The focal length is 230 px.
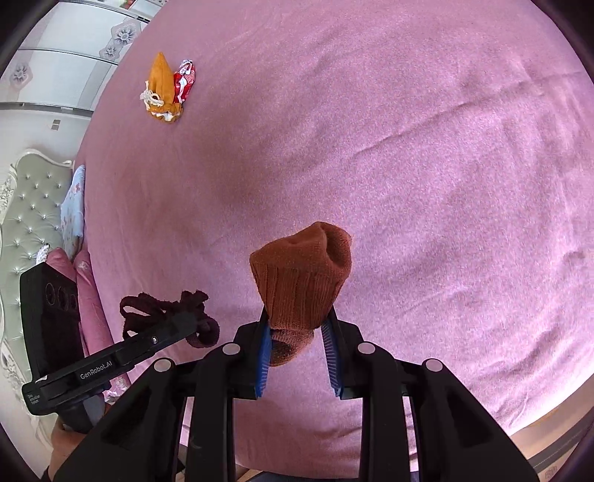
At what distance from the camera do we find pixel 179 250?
307 millimetres

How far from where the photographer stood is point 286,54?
200mm

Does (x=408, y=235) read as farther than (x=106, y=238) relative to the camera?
No

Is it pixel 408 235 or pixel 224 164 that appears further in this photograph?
pixel 224 164

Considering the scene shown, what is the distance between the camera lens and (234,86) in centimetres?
24.1

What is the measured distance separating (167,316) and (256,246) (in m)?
0.114

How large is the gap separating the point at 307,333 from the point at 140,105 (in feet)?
2.137

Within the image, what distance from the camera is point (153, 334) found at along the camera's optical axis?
13.3 centimetres

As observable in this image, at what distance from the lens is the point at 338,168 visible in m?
0.187

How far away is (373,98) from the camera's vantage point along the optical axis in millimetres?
163

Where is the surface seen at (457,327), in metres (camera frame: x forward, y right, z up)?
(0.143, 0.131, -0.064)

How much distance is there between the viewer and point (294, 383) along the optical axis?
8.67 inches

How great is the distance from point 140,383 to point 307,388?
202mm

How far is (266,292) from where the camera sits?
97 mm

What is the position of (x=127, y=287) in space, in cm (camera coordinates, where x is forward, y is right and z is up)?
(46.3, -43.3, -9.9)

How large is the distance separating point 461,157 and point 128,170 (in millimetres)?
612

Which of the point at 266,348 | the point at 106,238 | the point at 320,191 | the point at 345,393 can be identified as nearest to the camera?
the point at 345,393

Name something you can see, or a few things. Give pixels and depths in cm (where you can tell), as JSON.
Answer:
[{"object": "orange pouch", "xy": [161, 89], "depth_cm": 24.5}, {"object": "rust-orange knitted sock", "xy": [302, 273], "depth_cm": 9.4}, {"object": "padded grey headboard", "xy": [29, 207]}, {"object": "red snack wrapper", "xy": [183, 81], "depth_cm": 26.4}, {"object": "maroon strip", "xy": [162, 311], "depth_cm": 16.3}]
